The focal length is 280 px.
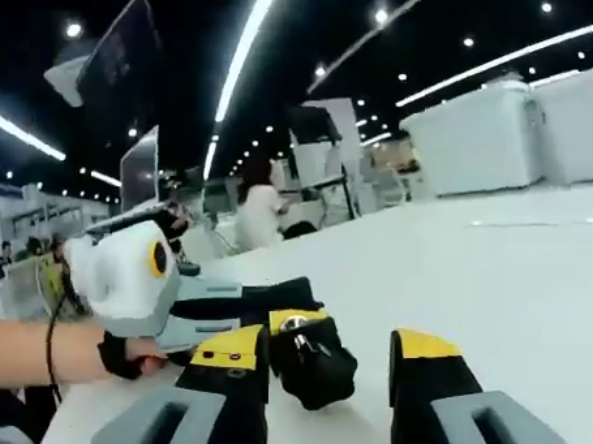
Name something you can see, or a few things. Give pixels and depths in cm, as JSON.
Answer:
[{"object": "black knob", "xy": [313, 363], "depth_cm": 10.3}]

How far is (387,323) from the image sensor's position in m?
0.215

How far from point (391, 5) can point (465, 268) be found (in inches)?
135.41

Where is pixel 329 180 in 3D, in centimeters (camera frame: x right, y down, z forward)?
(25.2, -32.3, 211.3)

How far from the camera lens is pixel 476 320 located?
16.4cm

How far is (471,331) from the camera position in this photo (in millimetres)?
156

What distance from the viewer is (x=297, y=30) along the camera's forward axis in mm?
2768

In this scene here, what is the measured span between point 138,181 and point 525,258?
1013 millimetres

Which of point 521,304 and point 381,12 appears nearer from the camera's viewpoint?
point 521,304

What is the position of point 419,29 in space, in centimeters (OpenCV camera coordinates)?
(162.9, -267.1, 284.6)

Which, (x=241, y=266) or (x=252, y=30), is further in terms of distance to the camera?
(x=252, y=30)

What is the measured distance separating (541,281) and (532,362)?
0.105 metres

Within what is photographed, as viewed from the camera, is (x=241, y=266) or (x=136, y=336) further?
(x=241, y=266)

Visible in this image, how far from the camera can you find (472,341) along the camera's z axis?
145 mm

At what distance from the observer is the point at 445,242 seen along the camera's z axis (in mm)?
364

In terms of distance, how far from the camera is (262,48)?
3017mm

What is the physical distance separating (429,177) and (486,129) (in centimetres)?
28.6

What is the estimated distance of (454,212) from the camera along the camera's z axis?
525 mm
